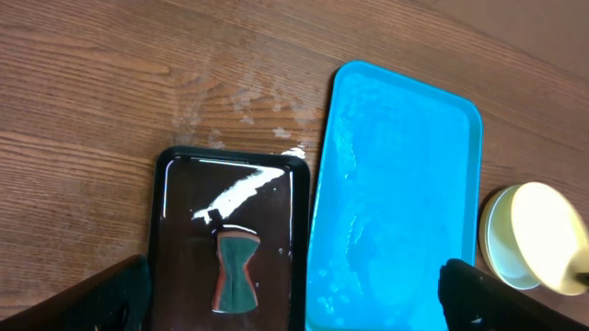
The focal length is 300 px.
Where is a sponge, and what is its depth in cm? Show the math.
Pixel: (234, 299)
Edge pixels: (234, 313), (237, 230)
Span in pixels = √((237 − 234)² + (313 − 230)²) = 83 px
True span ≈ 9.6 cm
Distance from the camera = focal length × true span / span in pixels = 300 × 9.6 / 83 = 34.7 cm
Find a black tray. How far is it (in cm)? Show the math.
Pixel: (197, 171)
Edge pixels: (150, 237), (306, 244)
Span in pixels = √((306 − 150)² + (244 − 237)²) = 156 px
True span ≈ 19.9 cm
Distance from the camera = focal length × true span / span in pixels = 300 × 19.9 / 156 = 38.3 cm
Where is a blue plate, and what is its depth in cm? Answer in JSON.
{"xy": [396, 214], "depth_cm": 47.5}
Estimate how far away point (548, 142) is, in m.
0.628
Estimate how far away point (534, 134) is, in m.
0.615
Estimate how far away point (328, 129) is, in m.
0.436
